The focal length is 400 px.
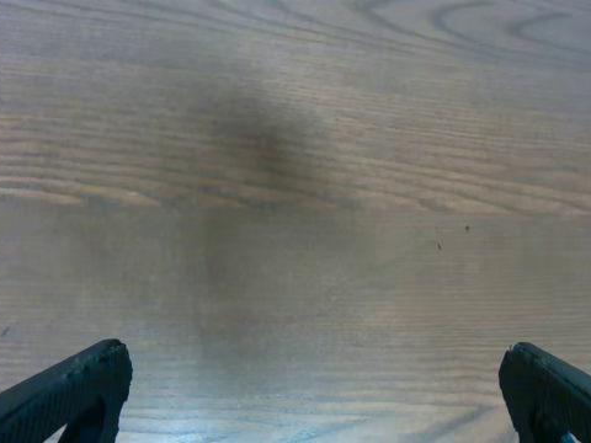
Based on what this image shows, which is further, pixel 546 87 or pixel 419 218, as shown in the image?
pixel 546 87

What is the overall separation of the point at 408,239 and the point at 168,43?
0.303m

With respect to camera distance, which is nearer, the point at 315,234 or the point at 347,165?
the point at 315,234

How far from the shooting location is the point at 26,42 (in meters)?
0.379

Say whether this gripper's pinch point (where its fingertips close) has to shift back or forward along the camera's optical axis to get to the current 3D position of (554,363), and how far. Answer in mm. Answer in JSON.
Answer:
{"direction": "back", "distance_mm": 18}

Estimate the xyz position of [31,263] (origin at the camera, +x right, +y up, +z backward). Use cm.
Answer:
(-20.4, -3.3, -31.9)

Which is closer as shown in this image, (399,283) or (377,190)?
(399,283)

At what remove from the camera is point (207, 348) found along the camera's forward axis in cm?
31.8

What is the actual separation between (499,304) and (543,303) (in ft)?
0.160

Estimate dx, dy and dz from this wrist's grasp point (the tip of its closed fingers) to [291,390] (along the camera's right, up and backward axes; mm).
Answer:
(-8, -100, -221)

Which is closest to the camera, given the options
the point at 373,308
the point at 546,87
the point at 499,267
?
the point at 373,308

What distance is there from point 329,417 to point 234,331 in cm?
10.1

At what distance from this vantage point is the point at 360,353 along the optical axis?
1.090 ft

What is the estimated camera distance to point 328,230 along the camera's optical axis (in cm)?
36.3

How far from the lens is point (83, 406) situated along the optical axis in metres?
0.080

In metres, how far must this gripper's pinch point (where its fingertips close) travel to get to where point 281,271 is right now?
0.251

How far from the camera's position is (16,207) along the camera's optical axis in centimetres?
33.1

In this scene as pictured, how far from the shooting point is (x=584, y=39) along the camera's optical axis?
1.638 ft

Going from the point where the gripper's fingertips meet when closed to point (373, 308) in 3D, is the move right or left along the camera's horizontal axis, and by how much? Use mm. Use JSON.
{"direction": "right", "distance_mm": 64}

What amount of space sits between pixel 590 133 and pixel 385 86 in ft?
0.839

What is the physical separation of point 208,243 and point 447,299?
0.220 m

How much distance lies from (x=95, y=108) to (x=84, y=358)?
343mm

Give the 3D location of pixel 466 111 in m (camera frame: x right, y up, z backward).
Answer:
(0.189, 0.122, -0.432)

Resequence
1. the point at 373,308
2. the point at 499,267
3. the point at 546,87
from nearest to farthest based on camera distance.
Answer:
1. the point at 373,308
2. the point at 499,267
3. the point at 546,87

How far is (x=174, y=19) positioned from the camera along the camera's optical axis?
41.2 cm

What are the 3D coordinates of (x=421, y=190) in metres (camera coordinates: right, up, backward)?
(0.126, 0.031, -0.391)

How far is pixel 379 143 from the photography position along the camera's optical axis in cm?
40.1
